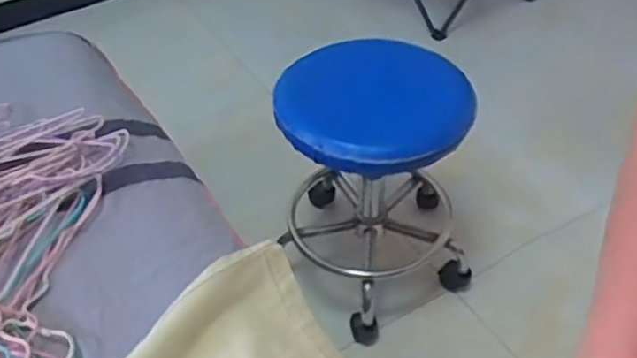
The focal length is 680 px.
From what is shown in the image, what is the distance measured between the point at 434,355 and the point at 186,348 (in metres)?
0.70

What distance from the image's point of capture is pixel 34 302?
0.76 metres

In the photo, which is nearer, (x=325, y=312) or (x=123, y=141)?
(x=123, y=141)

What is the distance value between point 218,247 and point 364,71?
460 mm

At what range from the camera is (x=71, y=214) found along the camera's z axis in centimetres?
85.2

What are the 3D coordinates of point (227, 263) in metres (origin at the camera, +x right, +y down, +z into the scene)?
(-0.099, 0.093, 0.748)

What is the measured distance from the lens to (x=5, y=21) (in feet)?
7.48

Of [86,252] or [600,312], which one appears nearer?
[600,312]

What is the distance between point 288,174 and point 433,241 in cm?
43.0

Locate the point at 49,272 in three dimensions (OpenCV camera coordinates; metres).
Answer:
(-0.309, 0.108, 0.786)

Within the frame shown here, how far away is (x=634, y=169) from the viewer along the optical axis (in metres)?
0.40

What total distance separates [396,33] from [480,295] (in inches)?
44.79

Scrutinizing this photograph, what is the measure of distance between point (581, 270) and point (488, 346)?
0.23 m

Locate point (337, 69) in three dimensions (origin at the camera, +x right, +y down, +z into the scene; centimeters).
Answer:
(3.2, -18.3, 113.8)

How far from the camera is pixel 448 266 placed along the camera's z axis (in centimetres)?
134.0

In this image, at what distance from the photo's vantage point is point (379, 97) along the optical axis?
109.5 centimetres

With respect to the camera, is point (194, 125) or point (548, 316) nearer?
point (548, 316)

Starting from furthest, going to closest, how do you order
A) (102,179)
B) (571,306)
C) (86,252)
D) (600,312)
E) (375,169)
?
1. (571,306)
2. (375,169)
3. (102,179)
4. (86,252)
5. (600,312)

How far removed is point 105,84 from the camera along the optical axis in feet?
4.34

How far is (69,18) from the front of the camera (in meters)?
2.37

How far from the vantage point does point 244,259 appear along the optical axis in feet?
2.50

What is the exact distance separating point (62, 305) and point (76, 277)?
3.5 cm

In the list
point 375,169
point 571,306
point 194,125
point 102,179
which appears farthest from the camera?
point 194,125
